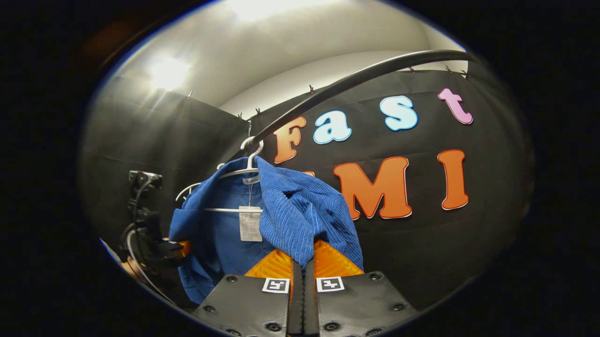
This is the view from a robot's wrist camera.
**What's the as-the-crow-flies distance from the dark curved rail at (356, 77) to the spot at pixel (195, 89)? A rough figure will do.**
Measured in 3D, the distance from the dark curved rail at (356, 77) to the spot at pixel (195, 89) is 3736 millimeters.

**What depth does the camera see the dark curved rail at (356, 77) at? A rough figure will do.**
The z-distance from the camera to the dark curved rail at (356, 77) is 140 millimeters.

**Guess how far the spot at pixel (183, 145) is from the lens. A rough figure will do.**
The estimated depth of the spot at pixel (183, 145) from the camera is 828 millimeters.

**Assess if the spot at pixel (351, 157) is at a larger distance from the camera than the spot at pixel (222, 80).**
no

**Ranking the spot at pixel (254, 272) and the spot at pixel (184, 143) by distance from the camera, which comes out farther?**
Of the spot at pixel (254, 272) and the spot at pixel (184, 143), the one sitting further away is the spot at pixel (184, 143).

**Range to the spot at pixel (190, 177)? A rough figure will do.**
In this image, the depth of the spot at pixel (190, 177) is roughly 837 millimeters.

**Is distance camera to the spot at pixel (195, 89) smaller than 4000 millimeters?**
yes

